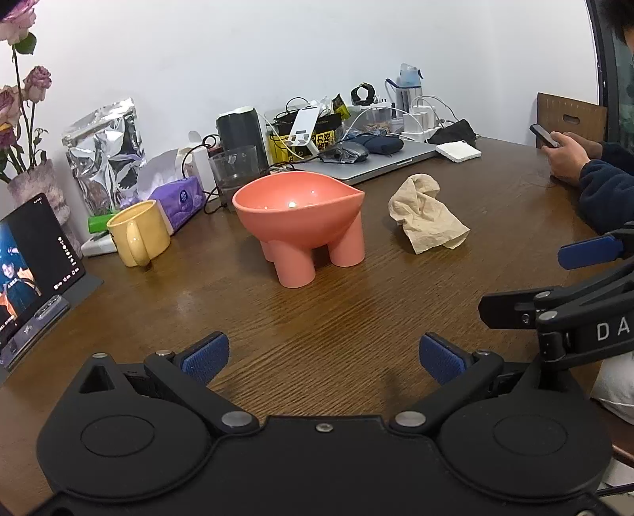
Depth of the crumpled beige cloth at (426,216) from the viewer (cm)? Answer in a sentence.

The distance from the camera to the crumpled beige cloth at (426,216) is 31.1 cm.

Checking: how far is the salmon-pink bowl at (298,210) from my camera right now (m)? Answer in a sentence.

From where the picture was taken, the salmon-pink bowl at (298,210) is about 0.248 m away.

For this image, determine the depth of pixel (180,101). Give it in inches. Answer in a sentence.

Seen from the camera, pixel (180,101) lies at a depth of 22.7 in.

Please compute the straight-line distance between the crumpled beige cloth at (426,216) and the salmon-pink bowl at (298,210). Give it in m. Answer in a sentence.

The estimated distance from the salmon-pink bowl at (298,210) to the crumpled beige cloth at (426,216) is 0.148 m.

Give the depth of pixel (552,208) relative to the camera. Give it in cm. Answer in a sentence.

Pixel (552,208) lies at roughly 34.2 cm from the camera.

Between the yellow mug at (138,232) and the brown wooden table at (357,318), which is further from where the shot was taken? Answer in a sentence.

Of the pair the brown wooden table at (357,318) and the yellow mug at (138,232), the one farther out is the yellow mug.

